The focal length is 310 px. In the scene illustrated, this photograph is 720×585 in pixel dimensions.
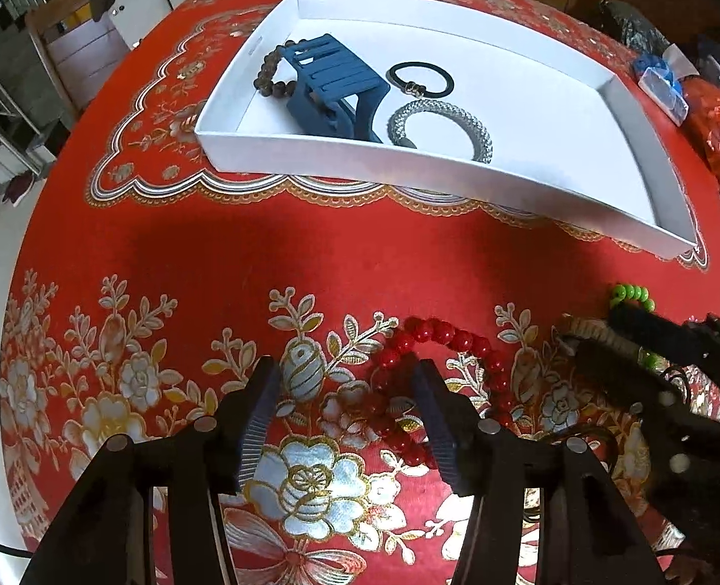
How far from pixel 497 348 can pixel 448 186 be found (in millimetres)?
80

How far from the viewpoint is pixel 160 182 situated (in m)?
0.148

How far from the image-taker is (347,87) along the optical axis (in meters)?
0.108

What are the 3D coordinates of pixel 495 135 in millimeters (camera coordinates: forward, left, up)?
(164, -85, 97)

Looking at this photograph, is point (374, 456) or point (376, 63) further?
point (376, 63)

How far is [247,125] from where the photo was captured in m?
0.158

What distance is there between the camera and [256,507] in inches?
4.17

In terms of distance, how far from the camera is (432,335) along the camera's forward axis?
0.423ft

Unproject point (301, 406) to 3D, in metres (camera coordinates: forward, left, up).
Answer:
(0.120, 0.024, -0.047)

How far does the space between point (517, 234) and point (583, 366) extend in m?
0.076

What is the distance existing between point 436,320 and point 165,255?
0.134 metres

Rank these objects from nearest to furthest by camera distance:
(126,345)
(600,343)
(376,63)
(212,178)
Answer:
(600,343)
(126,345)
(212,178)
(376,63)

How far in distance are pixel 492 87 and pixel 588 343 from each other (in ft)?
0.620

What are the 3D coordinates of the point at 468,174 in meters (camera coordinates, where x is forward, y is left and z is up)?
(0.130, -0.050, 0.053)

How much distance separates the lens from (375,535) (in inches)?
4.13

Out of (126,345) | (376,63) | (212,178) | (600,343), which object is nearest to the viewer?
(600,343)

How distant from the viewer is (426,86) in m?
0.173

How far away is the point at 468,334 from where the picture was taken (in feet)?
0.418

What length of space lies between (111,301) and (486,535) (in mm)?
182

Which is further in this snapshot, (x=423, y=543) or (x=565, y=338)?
(x=565, y=338)

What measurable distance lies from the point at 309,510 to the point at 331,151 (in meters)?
0.156

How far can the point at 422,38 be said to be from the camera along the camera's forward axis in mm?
198

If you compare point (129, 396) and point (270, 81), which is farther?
point (270, 81)
